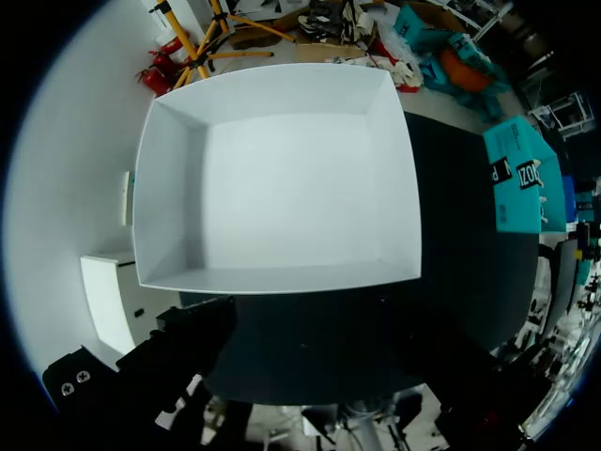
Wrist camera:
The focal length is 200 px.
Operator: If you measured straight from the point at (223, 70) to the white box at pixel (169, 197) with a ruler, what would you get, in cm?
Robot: 149.7 cm or so.
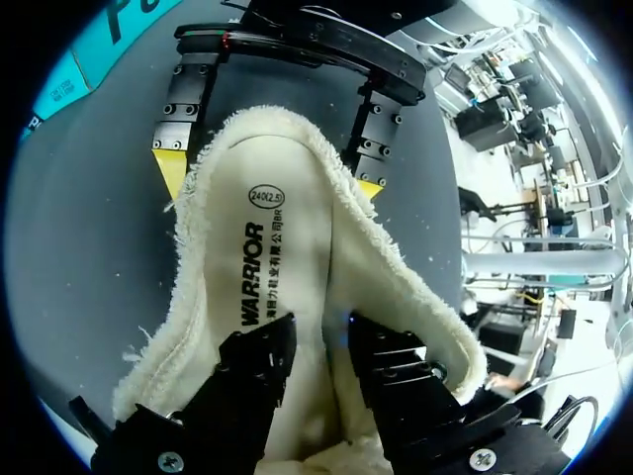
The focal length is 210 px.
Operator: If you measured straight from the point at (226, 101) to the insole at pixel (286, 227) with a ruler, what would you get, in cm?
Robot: 10.4 cm or so.
